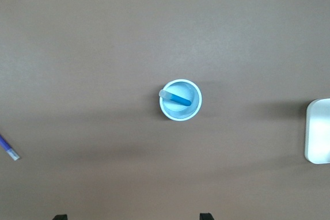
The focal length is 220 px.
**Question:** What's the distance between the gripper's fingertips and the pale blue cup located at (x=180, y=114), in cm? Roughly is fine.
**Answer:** 40

